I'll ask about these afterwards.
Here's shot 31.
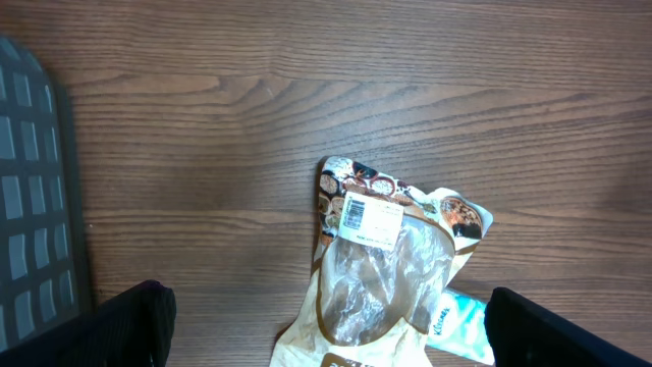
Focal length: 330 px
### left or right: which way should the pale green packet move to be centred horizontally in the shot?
Left.

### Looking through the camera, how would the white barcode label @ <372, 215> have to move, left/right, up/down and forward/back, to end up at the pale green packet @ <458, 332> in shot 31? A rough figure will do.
Right: 85 millimetres, then down: 112 millimetres, then forward: 33 millimetres.

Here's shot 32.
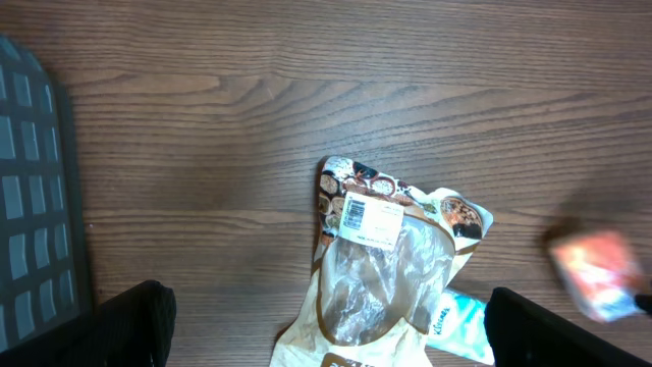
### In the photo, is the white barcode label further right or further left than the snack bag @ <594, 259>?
Left.

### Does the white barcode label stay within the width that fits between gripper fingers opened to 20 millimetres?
No.

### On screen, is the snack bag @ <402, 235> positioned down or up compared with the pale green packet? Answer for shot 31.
Up.

